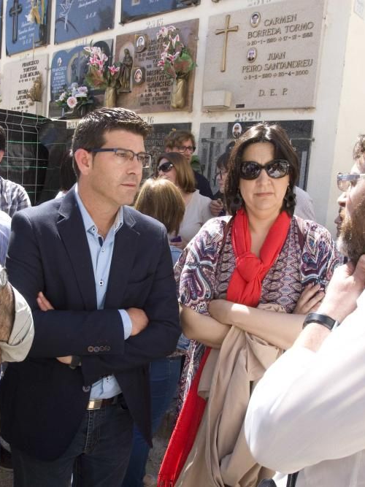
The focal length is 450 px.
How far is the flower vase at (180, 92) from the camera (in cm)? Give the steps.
Edges: (182, 75), (177, 109)
Actual size ≈ 42.8 cm
Size in pixels = √((182 − 177)² + (109 − 75)²) = 34 px
Distance from the camera = focal length × actual size ÷ size in pixels = 450 × 42.8 ÷ 34 = 566.5 cm
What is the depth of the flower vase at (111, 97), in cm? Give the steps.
Edges: (111, 86), (109, 107)
Actual size ≈ 29.1 cm
Size in pixels = √((111 − 109)² + (107 − 86)²) = 21 px
Distance from the camera = focal length × actual size ÷ size in pixels = 450 × 29.1 ÷ 21 = 623.6 cm
